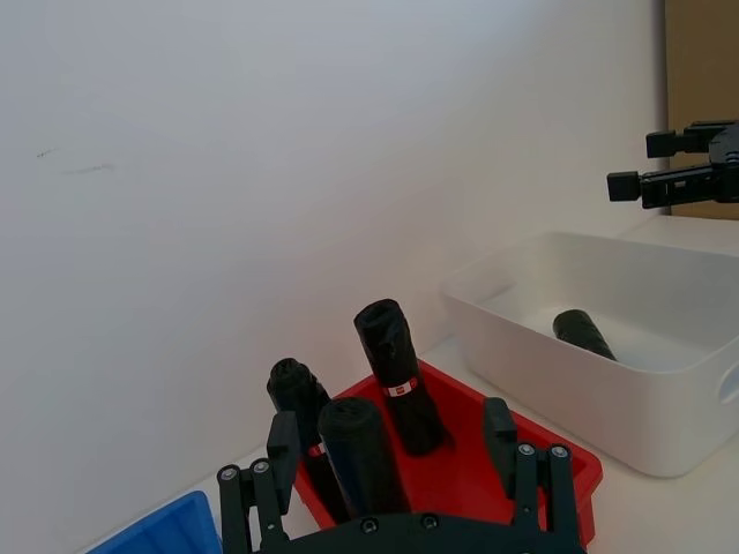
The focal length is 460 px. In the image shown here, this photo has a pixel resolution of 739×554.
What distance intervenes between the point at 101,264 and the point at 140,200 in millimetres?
71

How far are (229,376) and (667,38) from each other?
0.80 metres

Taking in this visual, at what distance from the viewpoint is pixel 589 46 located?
663 mm

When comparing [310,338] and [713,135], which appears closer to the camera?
[713,135]

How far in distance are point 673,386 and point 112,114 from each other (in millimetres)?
504

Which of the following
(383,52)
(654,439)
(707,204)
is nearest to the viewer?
(654,439)

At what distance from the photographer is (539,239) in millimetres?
601

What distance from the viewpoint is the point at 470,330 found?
49.3cm

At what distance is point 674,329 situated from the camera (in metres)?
0.48

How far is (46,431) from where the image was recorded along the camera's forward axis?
42.6 cm

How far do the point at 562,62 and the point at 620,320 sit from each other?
371 mm

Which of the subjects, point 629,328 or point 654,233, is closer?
point 629,328

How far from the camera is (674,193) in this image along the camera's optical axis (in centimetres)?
27.9

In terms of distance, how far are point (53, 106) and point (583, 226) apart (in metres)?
0.71

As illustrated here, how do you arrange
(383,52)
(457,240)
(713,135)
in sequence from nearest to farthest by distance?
(713,135), (383,52), (457,240)

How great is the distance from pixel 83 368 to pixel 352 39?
438 mm

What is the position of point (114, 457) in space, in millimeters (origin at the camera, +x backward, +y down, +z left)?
(-459, 191, 262)

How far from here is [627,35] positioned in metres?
0.69

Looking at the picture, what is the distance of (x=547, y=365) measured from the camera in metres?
0.39

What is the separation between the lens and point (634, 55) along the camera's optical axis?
27.96 inches

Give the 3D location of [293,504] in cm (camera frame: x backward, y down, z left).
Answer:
(-44.2, 22.9, 7.6)

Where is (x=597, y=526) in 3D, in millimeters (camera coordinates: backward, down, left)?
(-335, 191, -168)
